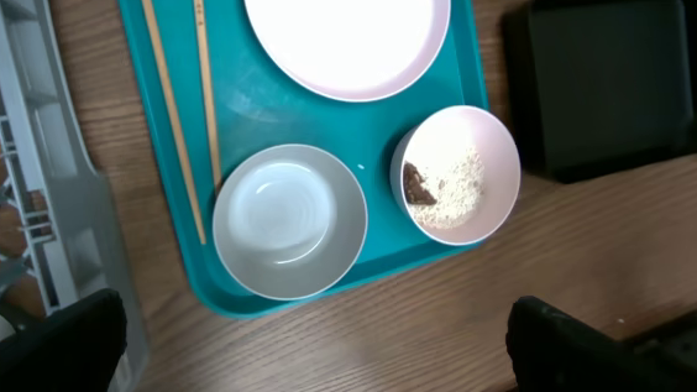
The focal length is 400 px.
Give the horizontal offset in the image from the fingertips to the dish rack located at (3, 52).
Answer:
164 mm to the left to line up with the dish rack located at (3, 52).
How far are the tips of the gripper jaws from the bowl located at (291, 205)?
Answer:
Something like 255 mm.
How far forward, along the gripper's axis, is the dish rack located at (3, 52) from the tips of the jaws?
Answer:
About 142 mm.
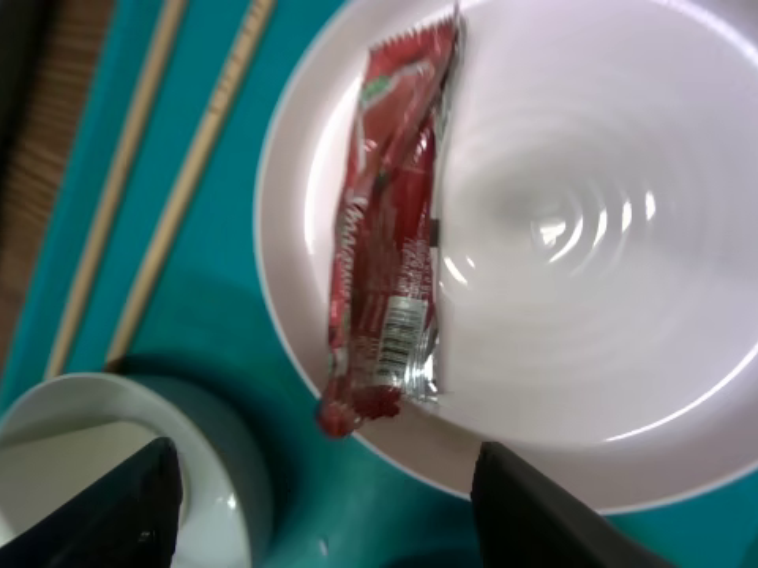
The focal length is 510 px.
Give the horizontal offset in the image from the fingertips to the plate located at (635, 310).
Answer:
101 mm to the right to line up with the plate located at (635, 310).
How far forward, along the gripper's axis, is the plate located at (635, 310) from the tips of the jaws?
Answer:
About 75 mm.
